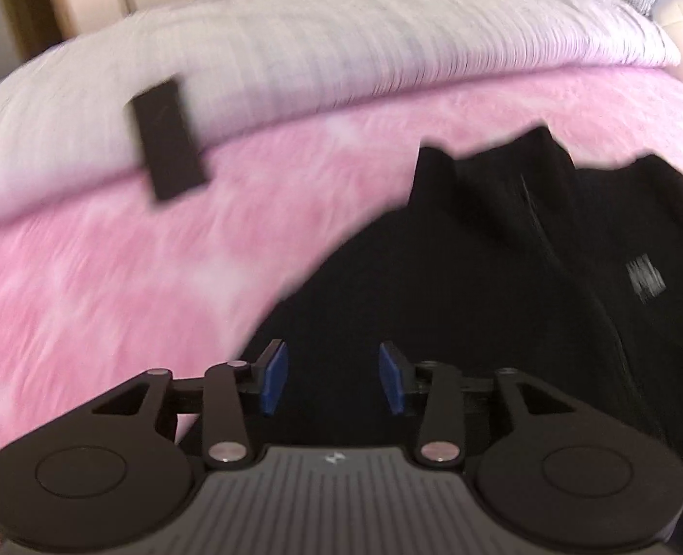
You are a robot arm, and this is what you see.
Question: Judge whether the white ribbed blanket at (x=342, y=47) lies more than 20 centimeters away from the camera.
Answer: yes

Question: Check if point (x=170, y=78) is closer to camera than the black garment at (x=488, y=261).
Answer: no

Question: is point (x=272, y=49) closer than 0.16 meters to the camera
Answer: no

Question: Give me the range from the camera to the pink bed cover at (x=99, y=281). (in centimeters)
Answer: approx. 29.8 centimeters

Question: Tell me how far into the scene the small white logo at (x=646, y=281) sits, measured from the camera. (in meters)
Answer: approx. 0.247 meters

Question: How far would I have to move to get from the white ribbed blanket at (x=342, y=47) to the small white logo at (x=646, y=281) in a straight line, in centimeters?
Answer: approx. 42.7 centimeters

